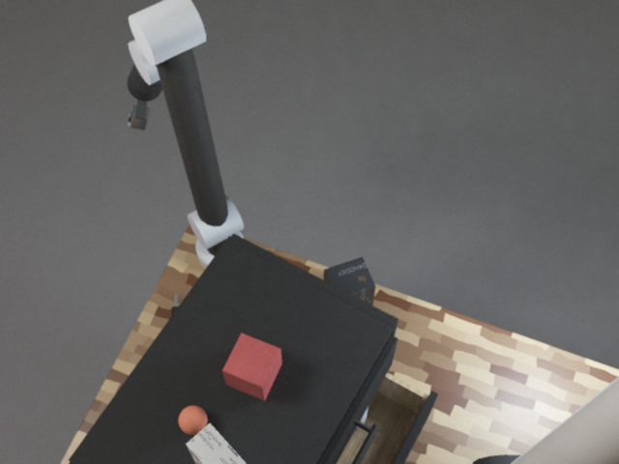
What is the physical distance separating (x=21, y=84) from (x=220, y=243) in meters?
1.583

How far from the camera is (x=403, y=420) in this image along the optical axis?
55.70 inches

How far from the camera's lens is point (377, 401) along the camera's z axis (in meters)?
1.431

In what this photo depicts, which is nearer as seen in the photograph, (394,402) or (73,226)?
(394,402)

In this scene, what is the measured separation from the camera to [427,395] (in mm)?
1342

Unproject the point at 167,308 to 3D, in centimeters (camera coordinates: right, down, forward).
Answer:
(-26.2, 14.2, 153.5)

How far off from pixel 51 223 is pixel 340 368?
5.150ft

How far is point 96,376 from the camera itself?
2273 millimetres

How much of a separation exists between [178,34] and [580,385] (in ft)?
3.019

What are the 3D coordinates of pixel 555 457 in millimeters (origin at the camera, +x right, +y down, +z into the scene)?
(286, 262, 963)

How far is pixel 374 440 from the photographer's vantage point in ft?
4.587

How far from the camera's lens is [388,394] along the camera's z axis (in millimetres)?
1421

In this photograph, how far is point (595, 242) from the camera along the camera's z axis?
2.471 metres

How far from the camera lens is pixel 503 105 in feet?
8.919

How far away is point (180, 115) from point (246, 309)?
301 millimetres

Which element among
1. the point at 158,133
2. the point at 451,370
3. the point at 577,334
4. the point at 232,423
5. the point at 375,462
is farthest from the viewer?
the point at 158,133

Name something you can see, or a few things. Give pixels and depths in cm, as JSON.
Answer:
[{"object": "ball", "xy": [192, 420], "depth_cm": 111.6}]

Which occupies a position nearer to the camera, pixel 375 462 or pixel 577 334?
pixel 375 462
